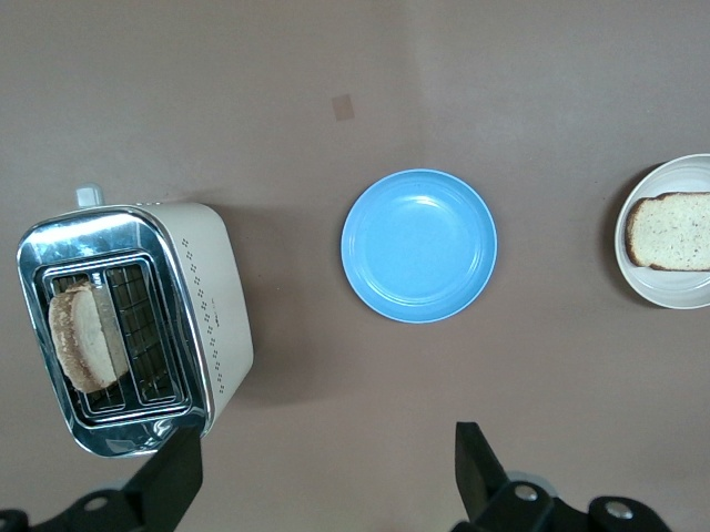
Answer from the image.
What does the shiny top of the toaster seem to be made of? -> Shiny metal
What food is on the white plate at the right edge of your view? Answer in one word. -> Bread
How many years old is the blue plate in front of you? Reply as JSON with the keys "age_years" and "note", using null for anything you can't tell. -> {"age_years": null, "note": "The plate's age can't be told from the photo."}
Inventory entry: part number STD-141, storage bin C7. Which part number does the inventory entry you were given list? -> The inventory entry lists part number STD-141.
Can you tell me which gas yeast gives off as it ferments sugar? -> Carbon dioxide
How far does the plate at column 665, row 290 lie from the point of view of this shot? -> Its depth is about 22.4 inches.
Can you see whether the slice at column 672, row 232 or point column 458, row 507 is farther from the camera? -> It's point column 458, row 507.
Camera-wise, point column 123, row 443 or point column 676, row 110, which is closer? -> Point column 123, row 443, I think.
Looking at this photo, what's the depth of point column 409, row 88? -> Roughly 21.3 inches from the viewpoint.
